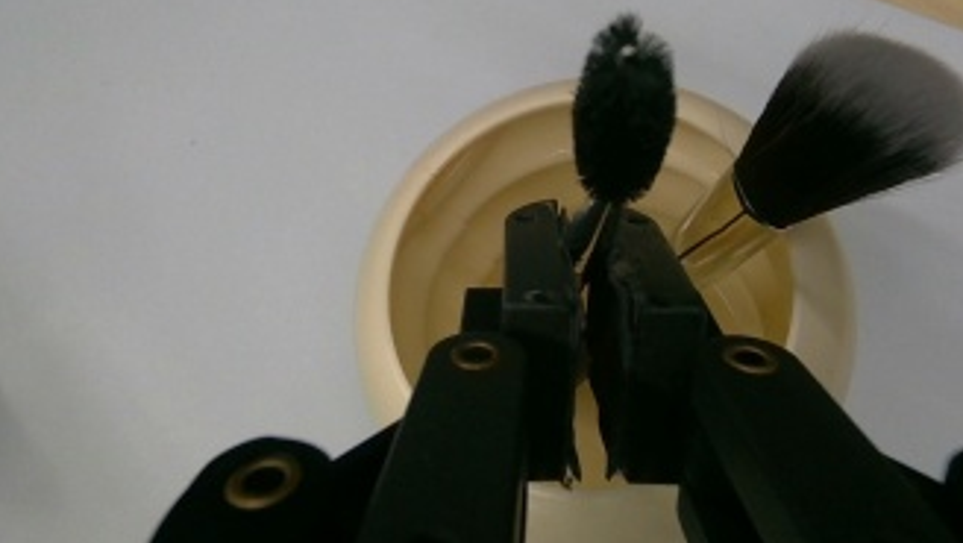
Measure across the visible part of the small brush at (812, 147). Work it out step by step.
Actual size ≈ 2.0 cm
Opposite edges: (781, 81), (839, 202)
Size in pixels = √((839 − 781)² + (202 − 81)²) = 134 px
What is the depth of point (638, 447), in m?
0.079
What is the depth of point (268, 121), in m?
0.282
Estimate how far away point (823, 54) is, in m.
0.090
